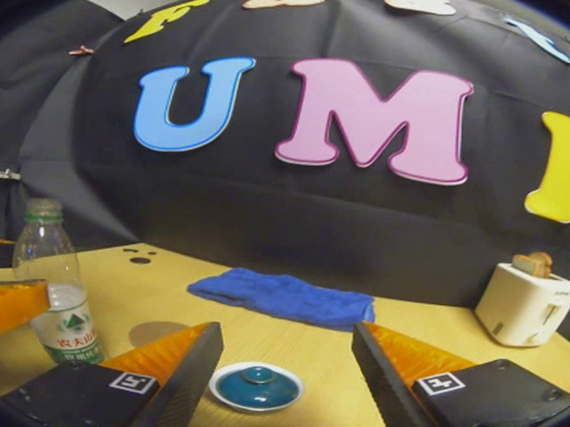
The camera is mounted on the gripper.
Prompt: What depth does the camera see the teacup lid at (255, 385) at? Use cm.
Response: 18.5

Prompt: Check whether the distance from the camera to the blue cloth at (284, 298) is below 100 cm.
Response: yes

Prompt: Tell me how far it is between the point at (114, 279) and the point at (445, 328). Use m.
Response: 0.684

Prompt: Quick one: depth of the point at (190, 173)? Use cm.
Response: 58.3

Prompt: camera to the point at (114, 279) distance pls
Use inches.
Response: 16.7

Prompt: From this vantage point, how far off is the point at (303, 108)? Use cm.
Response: 48.2

